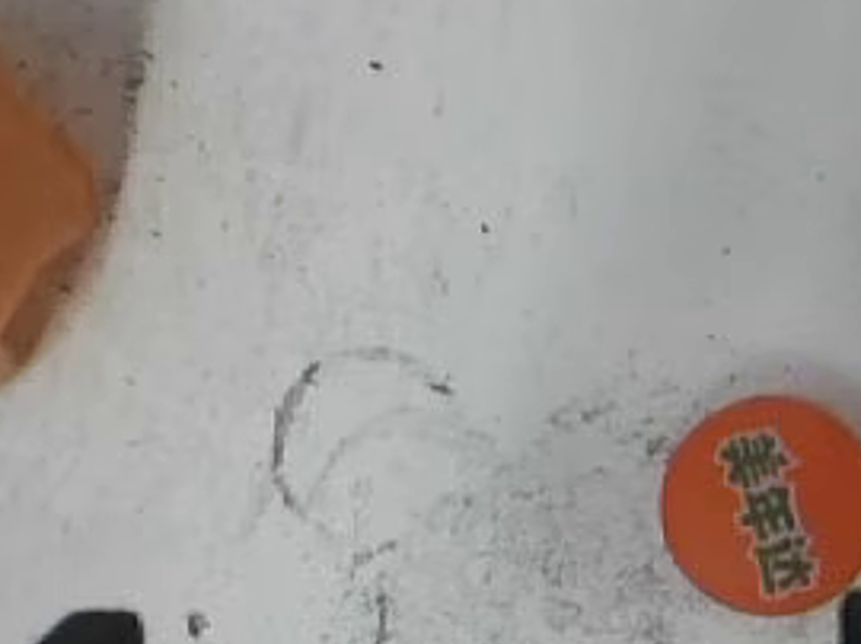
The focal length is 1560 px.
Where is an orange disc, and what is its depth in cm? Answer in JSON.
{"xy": [773, 492], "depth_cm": 20.5}
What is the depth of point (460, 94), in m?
0.224
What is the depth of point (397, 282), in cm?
22.8
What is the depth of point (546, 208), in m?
0.222
